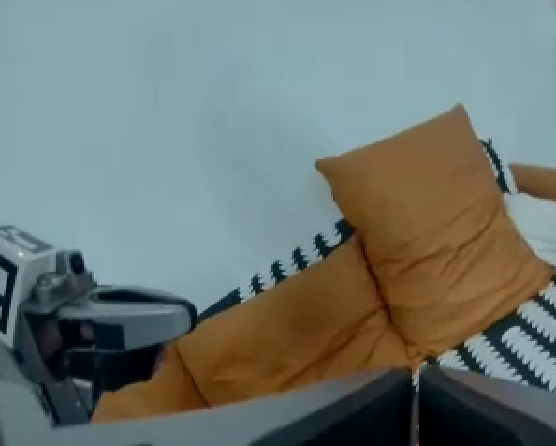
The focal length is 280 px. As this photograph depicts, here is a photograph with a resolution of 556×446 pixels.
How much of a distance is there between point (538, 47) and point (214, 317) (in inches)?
47.34

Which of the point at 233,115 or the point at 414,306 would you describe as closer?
the point at 414,306

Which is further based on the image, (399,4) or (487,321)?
(399,4)

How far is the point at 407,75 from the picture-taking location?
626 millimetres

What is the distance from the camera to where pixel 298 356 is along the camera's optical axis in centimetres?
57.6

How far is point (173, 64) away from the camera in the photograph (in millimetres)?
689

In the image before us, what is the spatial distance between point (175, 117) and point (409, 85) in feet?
1.923

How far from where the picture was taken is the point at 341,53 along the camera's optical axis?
63.8 cm

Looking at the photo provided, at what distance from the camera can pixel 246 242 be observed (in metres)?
0.784

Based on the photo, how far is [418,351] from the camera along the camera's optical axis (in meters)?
0.510

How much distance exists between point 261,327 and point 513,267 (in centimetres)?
55.7

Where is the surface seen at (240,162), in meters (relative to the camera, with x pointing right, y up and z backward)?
(-0.095, 0.147, -0.732)

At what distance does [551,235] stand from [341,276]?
0.487 meters

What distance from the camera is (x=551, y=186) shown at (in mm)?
426

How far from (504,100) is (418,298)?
2.109 feet

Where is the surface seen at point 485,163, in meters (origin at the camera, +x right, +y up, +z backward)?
(0.456, 0.145, -0.513)

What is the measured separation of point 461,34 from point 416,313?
0.749 m

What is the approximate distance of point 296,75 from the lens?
26.15 inches

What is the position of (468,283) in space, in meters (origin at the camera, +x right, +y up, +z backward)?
(0.363, -0.125, -0.458)

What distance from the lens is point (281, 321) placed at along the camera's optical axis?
611 millimetres
